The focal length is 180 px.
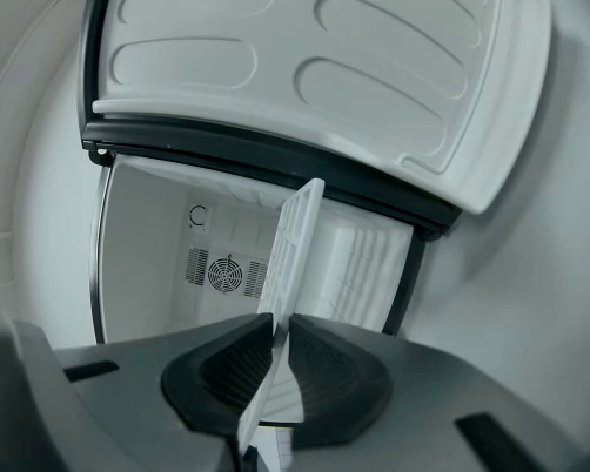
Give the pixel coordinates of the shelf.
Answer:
(293,244)

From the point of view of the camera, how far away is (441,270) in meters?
0.228

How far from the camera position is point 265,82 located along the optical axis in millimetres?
103

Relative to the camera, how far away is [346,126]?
125 mm

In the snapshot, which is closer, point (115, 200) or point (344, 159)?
point (344, 159)

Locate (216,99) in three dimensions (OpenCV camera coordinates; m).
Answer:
(-0.058, -0.104, 0.106)

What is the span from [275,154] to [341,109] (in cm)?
6.3

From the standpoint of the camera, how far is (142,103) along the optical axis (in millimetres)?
93

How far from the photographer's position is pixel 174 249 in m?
0.366

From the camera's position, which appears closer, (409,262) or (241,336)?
(241,336)

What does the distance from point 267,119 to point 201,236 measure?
0.347 meters

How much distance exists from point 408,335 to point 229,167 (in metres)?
0.350

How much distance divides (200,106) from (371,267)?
316mm

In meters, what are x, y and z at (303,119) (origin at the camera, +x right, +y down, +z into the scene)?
(0.008, -0.087, 0.117)

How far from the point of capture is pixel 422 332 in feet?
0.758

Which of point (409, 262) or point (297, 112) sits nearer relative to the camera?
point (297, 112)

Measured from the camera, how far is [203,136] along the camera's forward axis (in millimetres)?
120

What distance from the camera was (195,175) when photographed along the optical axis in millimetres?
179
